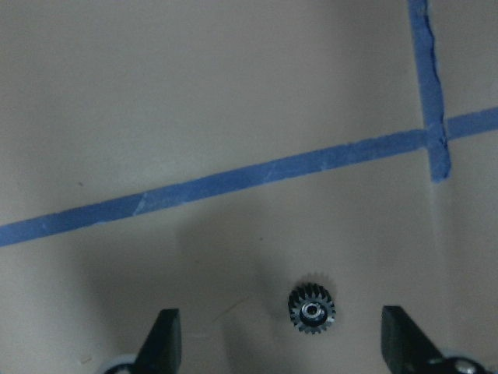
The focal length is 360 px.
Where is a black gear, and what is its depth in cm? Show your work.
Position in the image: (312, 311)
Edges: (306, 283), (316, 332)
Size in the image = sqrt((316 - 306)**2 + (332 - 283)**2) = 50 px
Physical size ~ 2.5 cm
Distance from the camera = focal length * physical size / size in the image = 360 * 2.5 / 50 = 18.0 cm
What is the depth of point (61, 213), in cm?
17.2
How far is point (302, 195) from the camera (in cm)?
17.0
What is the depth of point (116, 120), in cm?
16.3
